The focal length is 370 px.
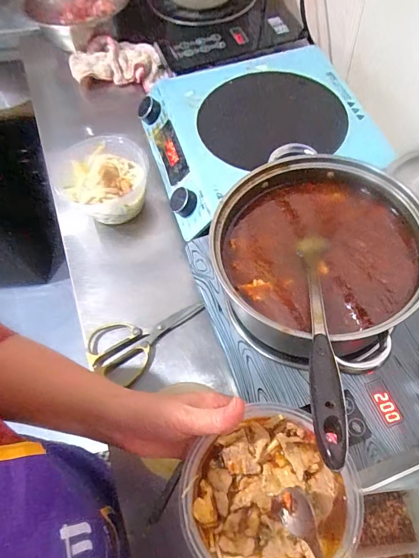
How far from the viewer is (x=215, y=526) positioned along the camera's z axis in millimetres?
268

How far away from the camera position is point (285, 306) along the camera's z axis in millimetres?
382

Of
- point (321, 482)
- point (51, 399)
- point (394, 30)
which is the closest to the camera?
point (321, 482)

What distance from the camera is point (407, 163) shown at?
524 mm

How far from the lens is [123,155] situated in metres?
0.679

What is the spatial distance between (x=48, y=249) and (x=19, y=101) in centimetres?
53.7

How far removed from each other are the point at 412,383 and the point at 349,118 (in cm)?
47.4

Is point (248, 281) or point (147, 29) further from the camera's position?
point (147, 29)

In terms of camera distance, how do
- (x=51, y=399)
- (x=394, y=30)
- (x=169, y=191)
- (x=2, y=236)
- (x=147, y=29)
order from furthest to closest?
(x=2, y=236), (x=147, y=29), (x=394, y=30), (x=169, y=191), (x=51, y=399)

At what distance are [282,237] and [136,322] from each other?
0.253 m

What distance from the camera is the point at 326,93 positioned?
691 mm

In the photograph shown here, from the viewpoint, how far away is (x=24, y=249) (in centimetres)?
162.1

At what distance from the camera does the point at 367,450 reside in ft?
1.181

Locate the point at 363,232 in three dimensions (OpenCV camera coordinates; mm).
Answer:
(181, -51, 417)

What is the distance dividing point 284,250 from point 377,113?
0.607 metres

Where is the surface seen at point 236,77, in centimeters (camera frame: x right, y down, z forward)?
(5.9, -35.3, 72.3)

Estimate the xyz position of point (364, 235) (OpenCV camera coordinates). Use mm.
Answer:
(181, -48, 414)

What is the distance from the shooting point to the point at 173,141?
0.661m

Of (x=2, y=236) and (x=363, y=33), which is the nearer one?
(x=363, y=33)

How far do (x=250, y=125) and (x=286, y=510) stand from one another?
665 millimetres

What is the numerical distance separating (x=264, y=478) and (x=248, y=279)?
0.207 m

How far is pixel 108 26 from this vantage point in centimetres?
86.4

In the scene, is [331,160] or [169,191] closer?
[331,160]
